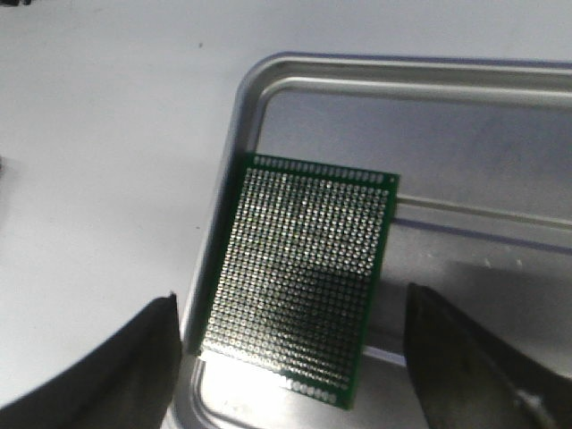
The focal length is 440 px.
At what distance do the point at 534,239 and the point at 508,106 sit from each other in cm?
4.4

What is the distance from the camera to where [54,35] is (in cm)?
22.8

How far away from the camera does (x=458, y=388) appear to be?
0.085 m

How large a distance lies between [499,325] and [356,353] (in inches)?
1.78

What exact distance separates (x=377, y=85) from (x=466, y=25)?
0.121 feet

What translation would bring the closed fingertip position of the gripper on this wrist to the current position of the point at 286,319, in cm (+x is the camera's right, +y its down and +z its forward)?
(-0.2, 1.0, 4.2)

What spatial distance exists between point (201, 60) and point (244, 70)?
22mm

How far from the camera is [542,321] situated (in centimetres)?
13.3

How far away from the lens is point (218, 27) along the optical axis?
0.195 m

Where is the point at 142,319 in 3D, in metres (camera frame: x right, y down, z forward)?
(-0.031, 0.026, 0.098)

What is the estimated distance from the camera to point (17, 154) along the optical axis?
22.2 cm

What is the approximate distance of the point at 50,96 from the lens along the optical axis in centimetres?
22.1

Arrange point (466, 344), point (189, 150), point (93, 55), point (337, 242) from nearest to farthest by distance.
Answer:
point (466, 344) < point (337, 242) < point (189, 150) < point (93, 55)

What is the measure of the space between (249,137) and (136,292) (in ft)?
0.265

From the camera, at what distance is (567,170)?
0.138m

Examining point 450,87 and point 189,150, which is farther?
point 189,150

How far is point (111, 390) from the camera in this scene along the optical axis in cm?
7.6

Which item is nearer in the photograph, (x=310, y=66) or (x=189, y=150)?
(x=310, y=66)

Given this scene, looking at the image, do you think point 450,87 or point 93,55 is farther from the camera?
point 93,55

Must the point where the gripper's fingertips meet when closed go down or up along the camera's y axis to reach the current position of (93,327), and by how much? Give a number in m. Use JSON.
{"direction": "down", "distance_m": 0.021}

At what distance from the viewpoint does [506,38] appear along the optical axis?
0.153 meters

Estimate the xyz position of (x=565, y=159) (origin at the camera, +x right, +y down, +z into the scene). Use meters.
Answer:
(0.088, -0.014, 0.139)

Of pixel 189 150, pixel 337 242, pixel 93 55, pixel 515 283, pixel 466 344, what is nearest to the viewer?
pixel 466 344

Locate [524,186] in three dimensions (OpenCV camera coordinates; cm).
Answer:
(7.7, -0.6, 14.1)

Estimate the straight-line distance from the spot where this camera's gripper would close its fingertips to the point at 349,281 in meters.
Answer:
0.042

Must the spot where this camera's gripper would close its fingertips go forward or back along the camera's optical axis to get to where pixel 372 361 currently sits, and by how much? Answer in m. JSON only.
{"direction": "forward", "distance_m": 0.031}

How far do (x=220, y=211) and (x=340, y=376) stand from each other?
0.241 feet
